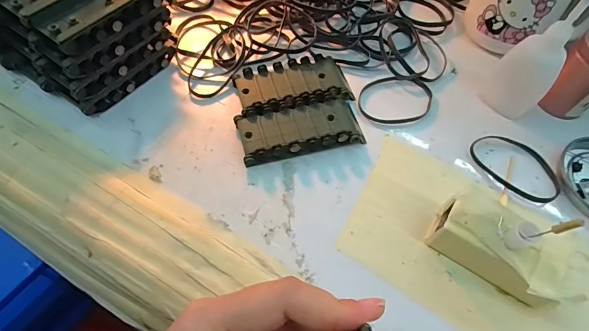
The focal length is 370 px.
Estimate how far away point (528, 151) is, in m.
0.287
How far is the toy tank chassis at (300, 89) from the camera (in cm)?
30.7
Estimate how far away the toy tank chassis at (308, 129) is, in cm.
28.6
